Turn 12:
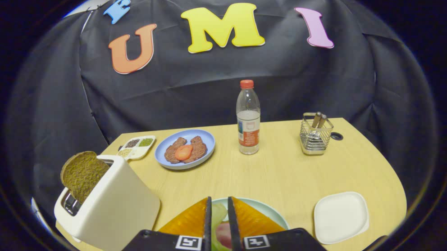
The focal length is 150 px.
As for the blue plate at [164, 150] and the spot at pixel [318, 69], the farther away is the spot at pixel [318, 69].
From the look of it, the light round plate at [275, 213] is 21 cm from the camera.
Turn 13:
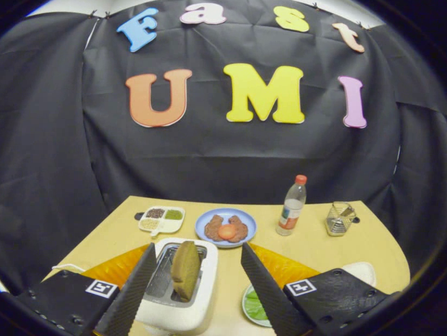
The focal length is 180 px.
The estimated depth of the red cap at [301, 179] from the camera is 47 cm.
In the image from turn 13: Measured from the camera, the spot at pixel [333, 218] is 51 cm away.
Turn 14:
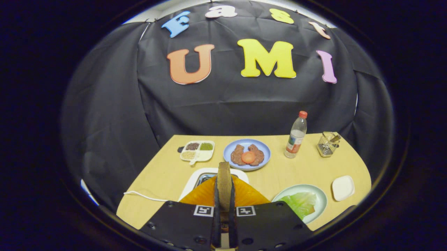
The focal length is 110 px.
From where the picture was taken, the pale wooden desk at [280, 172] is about 37 cm away.
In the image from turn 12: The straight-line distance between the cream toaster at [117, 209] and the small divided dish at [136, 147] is 42 cm.
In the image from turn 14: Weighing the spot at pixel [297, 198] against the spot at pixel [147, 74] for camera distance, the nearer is the spot at pixel [297, 198].
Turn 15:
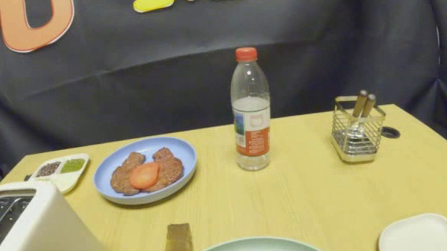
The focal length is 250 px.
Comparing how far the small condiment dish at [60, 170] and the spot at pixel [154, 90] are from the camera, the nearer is the small condiment dish at [60, 170].
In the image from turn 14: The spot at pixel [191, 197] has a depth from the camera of 8 cm.
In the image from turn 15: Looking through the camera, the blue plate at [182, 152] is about 51 cm away.
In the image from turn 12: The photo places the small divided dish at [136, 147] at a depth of 51 cm.
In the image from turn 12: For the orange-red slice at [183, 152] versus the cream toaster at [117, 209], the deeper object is the orange-red slice.
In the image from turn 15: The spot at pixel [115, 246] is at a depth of 29 cm.
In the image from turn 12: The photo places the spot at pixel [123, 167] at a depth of 19 cm.
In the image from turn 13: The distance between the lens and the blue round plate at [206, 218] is 61 cm.
